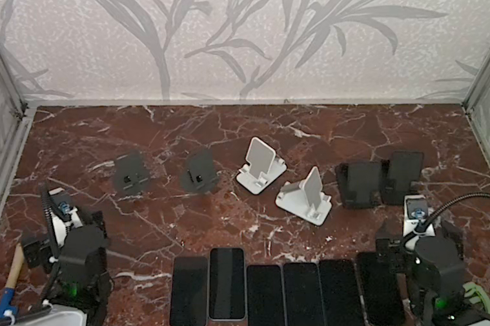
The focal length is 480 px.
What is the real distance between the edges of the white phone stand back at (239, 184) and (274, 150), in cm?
12.6
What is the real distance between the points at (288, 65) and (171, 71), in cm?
30.0
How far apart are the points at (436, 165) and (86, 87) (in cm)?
90.1
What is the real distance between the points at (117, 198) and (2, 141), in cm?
39.0
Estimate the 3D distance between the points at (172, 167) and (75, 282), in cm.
45.9
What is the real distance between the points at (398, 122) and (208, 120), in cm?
48.6
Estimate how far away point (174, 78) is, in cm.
123.5
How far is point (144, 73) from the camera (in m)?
1.228
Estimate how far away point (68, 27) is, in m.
1.113
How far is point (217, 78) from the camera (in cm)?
123.8
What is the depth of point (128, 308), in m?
0.903
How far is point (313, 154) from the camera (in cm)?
115.4
